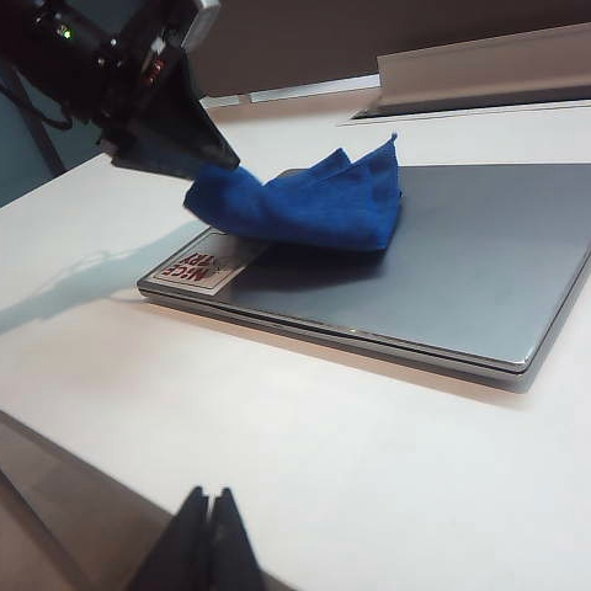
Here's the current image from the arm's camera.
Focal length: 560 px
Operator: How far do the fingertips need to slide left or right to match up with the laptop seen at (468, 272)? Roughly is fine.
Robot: 131 mm right
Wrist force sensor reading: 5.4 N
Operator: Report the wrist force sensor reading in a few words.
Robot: 5.4 N
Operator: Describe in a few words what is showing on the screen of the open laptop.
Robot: Nothing; the laptop is closed.
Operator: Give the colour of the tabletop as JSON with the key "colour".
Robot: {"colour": "white"}
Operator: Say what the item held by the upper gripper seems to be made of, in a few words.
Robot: Soft woven fabric
